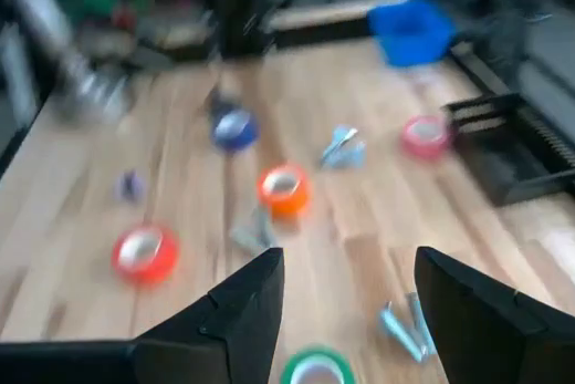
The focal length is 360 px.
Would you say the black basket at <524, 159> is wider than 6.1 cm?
Yes.
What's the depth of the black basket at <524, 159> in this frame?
46.3 cm.
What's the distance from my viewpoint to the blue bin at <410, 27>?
72.3 cm.
